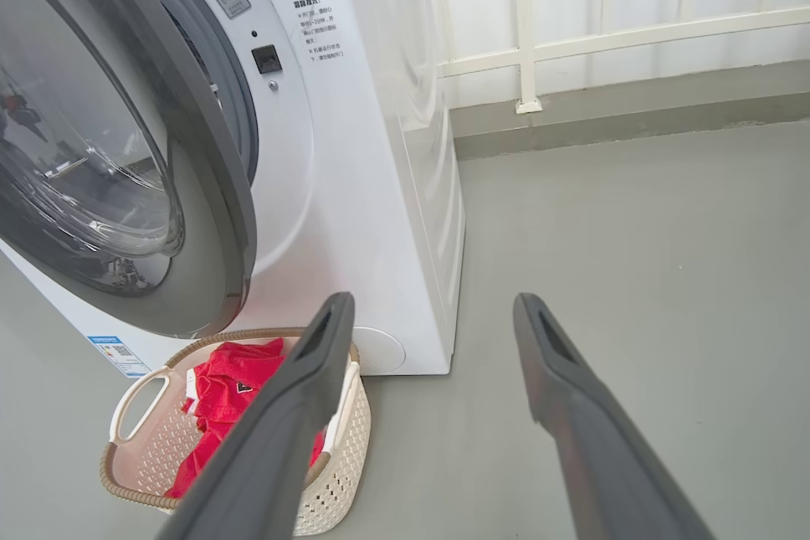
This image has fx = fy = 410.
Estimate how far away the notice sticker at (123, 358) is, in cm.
69.5
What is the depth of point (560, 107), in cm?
114.8
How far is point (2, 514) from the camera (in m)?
0.601
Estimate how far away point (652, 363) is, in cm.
57.3
